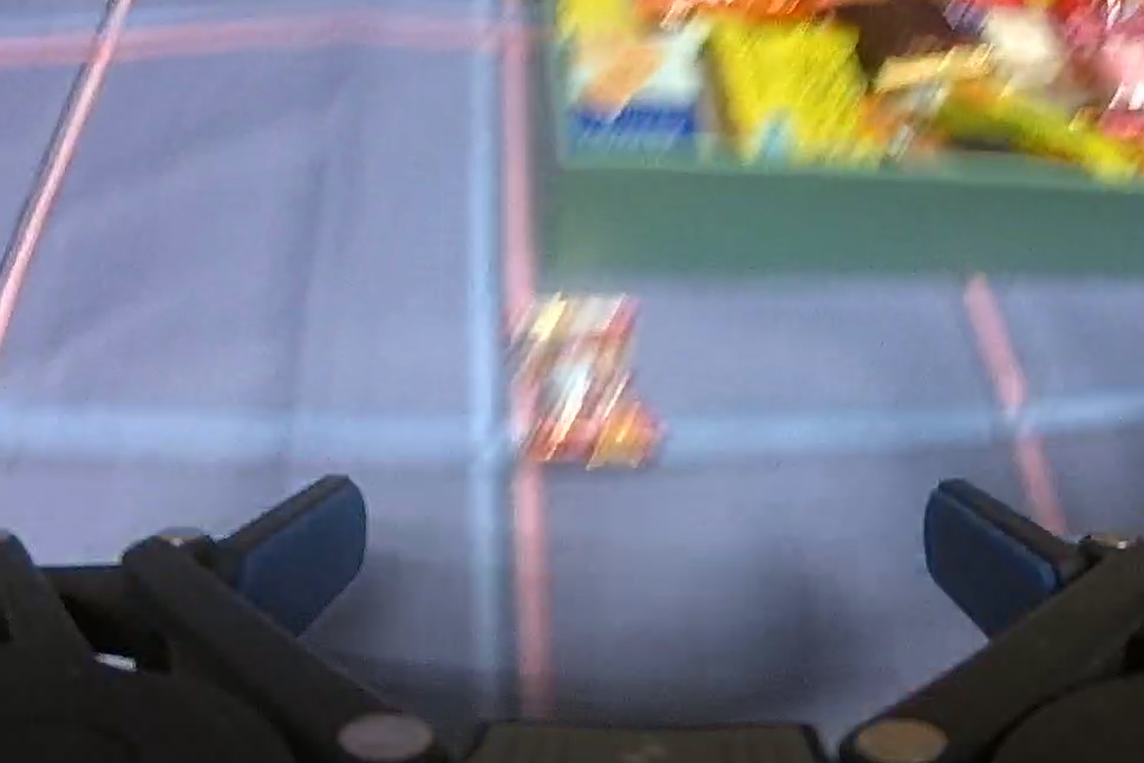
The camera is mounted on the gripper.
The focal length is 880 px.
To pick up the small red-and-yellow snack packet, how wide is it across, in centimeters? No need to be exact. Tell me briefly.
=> Probably around 3 centimetres.
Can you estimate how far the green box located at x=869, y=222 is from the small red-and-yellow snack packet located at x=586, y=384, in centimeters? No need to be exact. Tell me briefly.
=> The distance is about 10 centimetres.
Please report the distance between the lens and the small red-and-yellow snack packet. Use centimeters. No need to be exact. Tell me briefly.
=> About 23 centimetres from the camera.
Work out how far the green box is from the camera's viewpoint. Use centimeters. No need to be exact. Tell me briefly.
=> I'd estimate 25 centimetres.
